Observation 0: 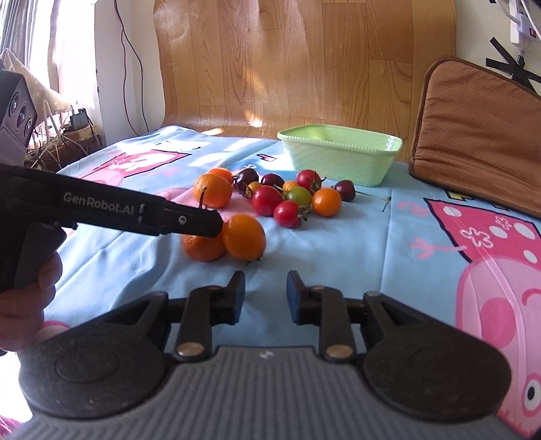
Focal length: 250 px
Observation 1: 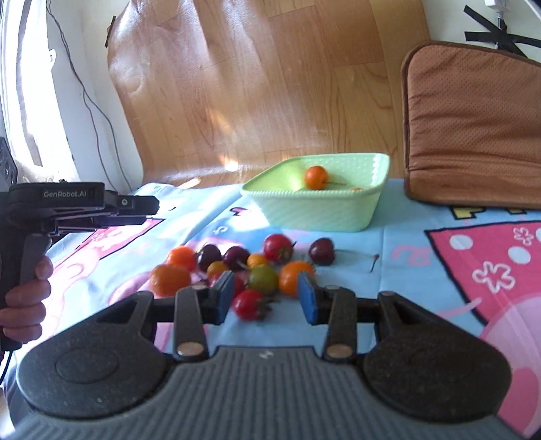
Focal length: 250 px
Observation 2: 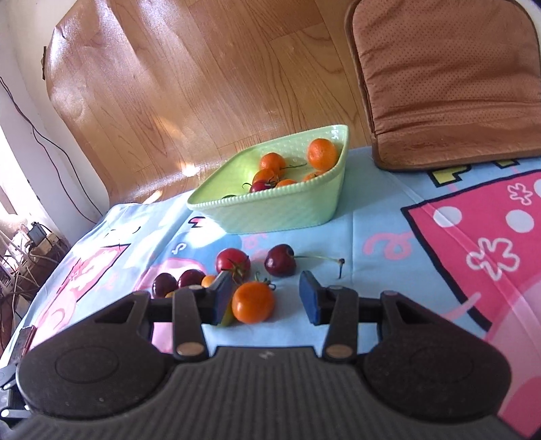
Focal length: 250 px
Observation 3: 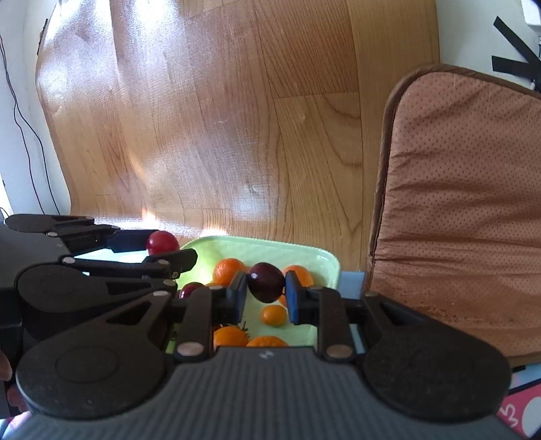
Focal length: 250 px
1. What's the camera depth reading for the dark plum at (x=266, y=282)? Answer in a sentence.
The dark plum at (x=266, y=282) sits 0.135 meters from the camera.
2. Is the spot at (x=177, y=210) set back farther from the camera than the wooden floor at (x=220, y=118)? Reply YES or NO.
YES
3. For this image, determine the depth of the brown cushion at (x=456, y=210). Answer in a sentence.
The camera depth at the brown cushion at (x=456, y=210) is 0.222 meters.
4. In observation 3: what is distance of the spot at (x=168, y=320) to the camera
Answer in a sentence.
The spot at (x=168, y=320) sits 0.079 meters from the camera.
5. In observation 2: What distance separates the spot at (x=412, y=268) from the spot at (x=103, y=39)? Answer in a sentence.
The vector from the spot at (x=412, y=268) to the spot at (x=103, y=39) has a length of 0.628 meters.
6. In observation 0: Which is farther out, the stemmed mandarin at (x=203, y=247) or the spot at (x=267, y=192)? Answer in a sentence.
Measured from the camera, the farther of the stemmed mandarin at (x=203, y=247) and the spot at (x=267, y=192) is the spot at (x=267, y=192).
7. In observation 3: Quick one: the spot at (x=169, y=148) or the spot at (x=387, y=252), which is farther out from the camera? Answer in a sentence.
Of the spot at (x=387, y=252) and the spot at (x=169, y=148), the one sitting further away is the spot at (x=169, y=148).
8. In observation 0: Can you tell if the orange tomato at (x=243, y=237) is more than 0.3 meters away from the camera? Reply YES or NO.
NO
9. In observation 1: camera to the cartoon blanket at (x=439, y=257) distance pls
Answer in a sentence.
From the lens, the cartoon blanket at (x=439, y=257) is about 0.187 meters away.
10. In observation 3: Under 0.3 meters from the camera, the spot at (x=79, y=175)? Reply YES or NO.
NO
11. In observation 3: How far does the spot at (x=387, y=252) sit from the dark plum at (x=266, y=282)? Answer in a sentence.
The 3D distance between the dark plum at (x=266, y=282) and the spot at (x=387, y=252) comes to 0.200 meters.
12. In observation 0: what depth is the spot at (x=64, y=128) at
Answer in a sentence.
The spot at (x=64, y=128) appears at a camera distance of 0.613 meters.
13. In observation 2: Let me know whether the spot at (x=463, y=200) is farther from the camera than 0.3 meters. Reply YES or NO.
NO
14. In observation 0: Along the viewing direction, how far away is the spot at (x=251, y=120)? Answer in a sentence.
The camera is separated from the spot at (x=251, y=120) by 0.597 meters.
